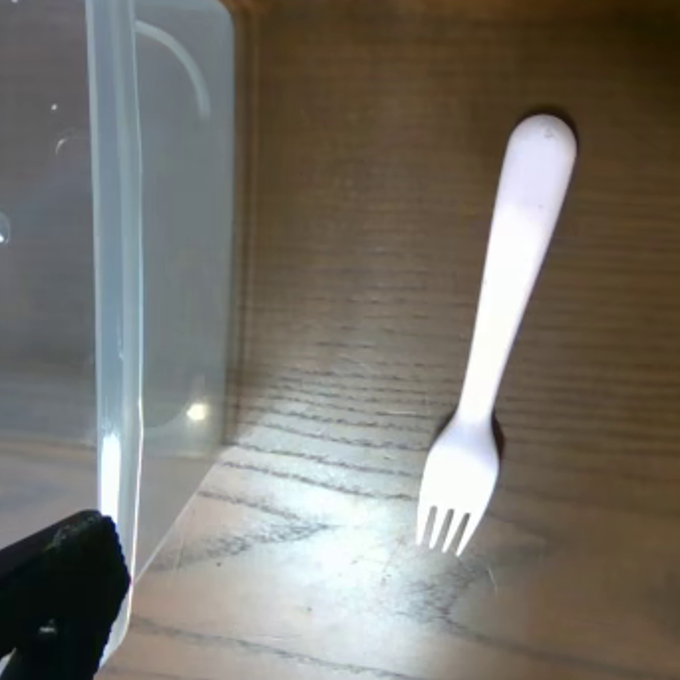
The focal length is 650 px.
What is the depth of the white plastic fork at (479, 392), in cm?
22.9
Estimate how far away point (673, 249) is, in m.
0.213
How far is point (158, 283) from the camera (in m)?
0.227
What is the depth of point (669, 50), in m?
0.200
